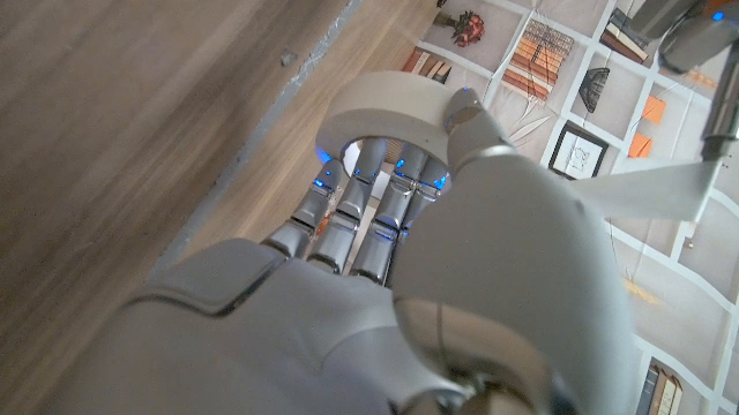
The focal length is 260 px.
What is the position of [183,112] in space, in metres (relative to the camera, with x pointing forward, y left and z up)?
(0.144, 0.108, 0.054)

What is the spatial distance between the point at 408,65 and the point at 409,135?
19.82 inches

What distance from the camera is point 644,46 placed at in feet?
1.911

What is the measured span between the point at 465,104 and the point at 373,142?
0.054m

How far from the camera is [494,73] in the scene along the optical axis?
0.553 meters

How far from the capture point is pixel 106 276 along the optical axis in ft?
0.501

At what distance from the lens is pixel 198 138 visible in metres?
0.163

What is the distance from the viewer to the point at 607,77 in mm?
564

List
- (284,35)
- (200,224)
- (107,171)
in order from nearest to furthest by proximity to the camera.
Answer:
1. (107,171)
2. (284,35)
3. (200,224)

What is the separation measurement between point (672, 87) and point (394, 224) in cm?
82.6

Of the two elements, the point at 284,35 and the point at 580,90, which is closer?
the point at 284,35

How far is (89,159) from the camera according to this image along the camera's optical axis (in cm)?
11.5

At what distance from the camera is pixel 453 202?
2.49 inches

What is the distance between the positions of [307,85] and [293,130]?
4.4 centimetres

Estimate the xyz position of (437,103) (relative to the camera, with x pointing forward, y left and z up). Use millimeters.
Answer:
(119, -29, 49)

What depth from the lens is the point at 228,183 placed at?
0.213 m

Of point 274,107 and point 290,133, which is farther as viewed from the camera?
point 290,133

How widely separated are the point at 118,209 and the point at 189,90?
7.1cm

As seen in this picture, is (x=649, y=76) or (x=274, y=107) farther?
(x=649, y=76)

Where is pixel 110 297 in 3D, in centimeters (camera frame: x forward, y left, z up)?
(16.3, 16.8, -4.8)

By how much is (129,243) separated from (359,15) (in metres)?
0.276

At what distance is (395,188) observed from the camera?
0.141 metres

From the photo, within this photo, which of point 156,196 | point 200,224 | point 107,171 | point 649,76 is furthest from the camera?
point 649,76
